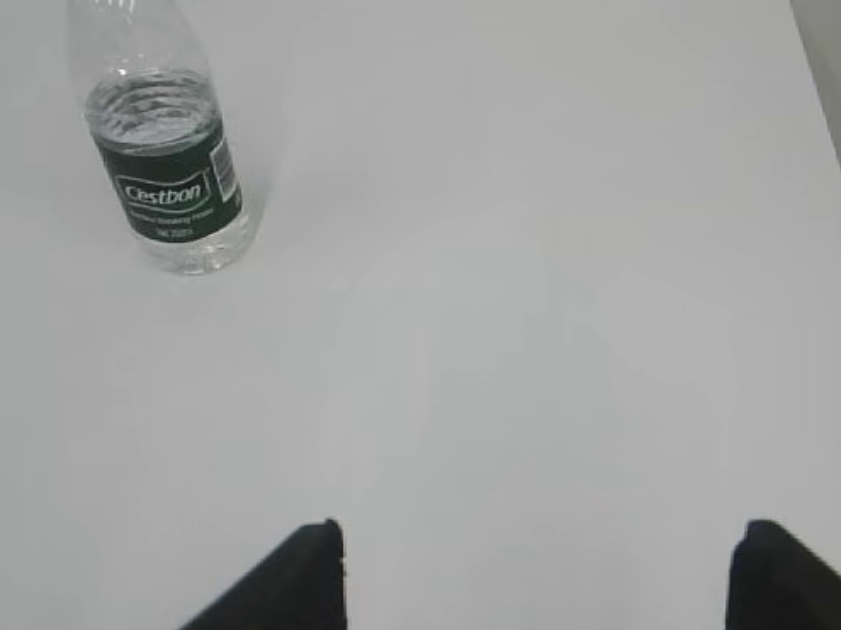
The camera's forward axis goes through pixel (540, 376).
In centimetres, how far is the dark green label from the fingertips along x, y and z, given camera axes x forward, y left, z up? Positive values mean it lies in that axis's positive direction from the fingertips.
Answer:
(27.9, 17.0, 11.2)
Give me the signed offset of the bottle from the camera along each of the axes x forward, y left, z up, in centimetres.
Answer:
(36.8, 17.6, 13.6)
